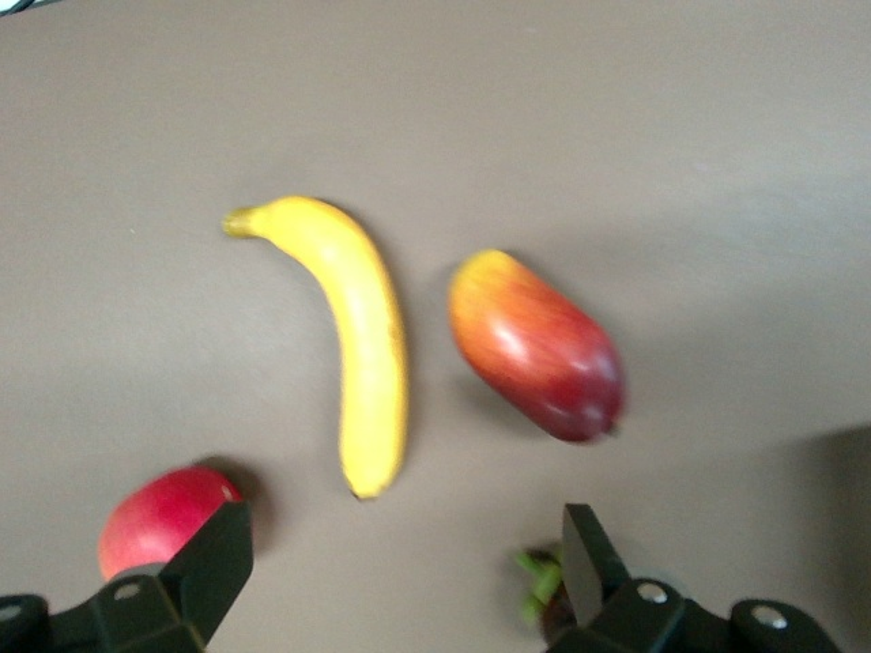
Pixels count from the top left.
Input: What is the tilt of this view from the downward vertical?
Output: Approximately 5°.
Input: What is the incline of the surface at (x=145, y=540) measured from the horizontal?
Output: Approximately 17°.
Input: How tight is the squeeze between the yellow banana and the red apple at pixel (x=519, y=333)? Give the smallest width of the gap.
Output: Approximately 2.7 cm.
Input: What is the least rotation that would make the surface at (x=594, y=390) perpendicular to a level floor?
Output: Approximately 72°.
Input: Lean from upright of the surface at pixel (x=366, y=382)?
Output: Approximately 85°.
